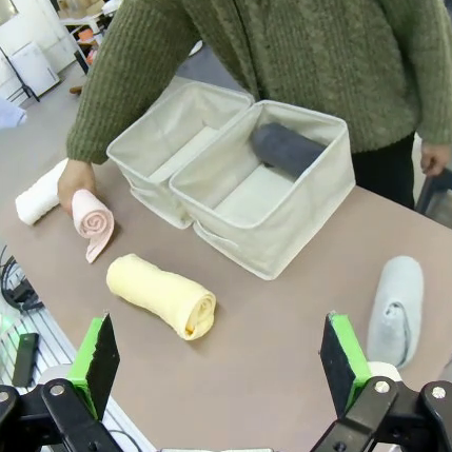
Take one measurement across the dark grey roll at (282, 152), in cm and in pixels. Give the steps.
Real span ≈ 8.1 cm
Edges: (275, 167), (293, 131)
Apparent span = √((293 − 275)² + (167 − 131)²) = 40 px
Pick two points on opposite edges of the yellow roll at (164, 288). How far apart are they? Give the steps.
Real span ≈ 7.5 cm
Edges: (150, 311), (174, 274)
Apparent span = √((174 − 150)² + (311 − 274)²) = 44 px
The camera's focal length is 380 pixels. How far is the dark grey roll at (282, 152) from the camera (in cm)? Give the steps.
Depth = focal length × real span / apparent span = 380 × 8.1 / 40 = 77.0 cm
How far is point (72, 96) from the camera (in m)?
3.52
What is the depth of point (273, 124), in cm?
74.8
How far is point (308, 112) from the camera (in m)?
0.69
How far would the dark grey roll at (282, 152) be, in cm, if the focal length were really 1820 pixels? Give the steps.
Depth = focal length × real span / apparent span = 1820 × 8.1 / 40 = 368.6 cm
